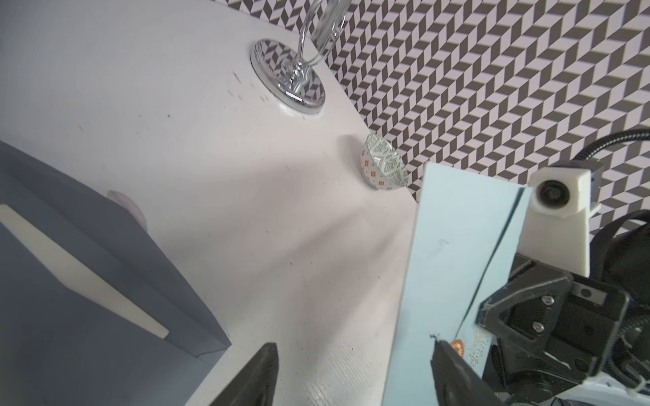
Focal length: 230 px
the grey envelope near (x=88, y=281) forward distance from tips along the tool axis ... 0.065 metres.
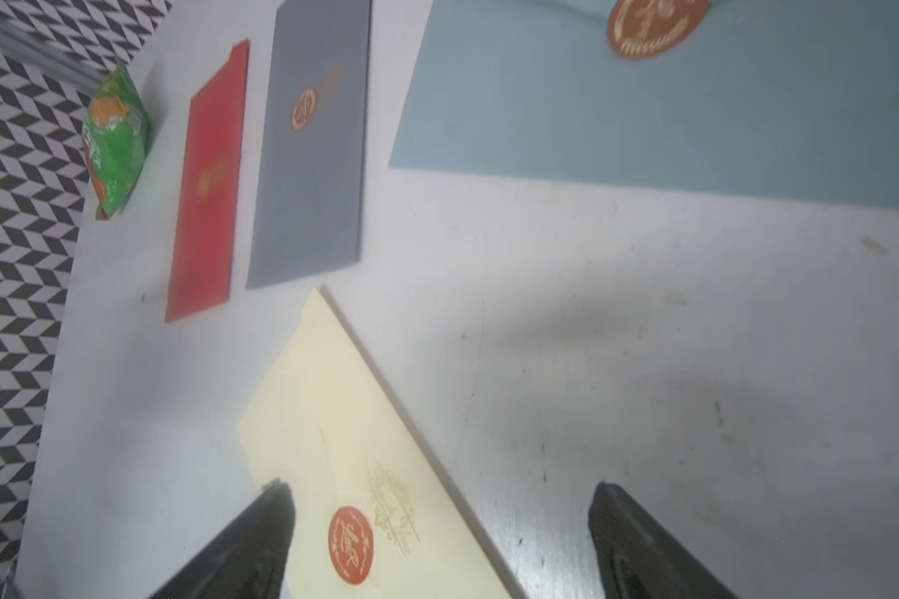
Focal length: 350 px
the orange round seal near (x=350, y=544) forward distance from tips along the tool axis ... 0.033 metres.
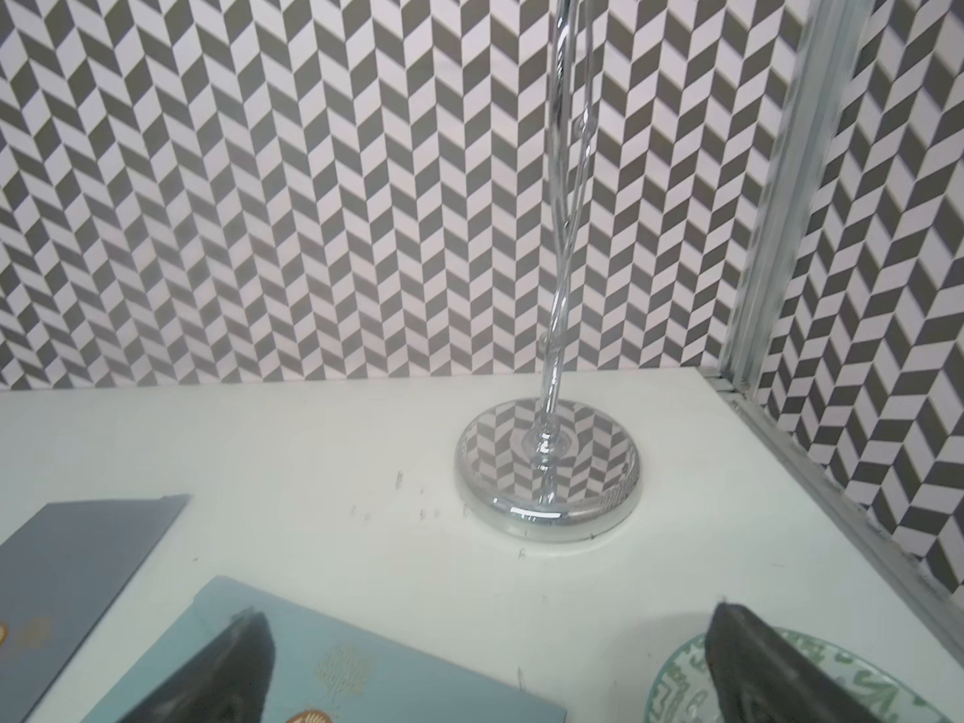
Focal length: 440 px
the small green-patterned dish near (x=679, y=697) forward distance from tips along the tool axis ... 0.058 metres.
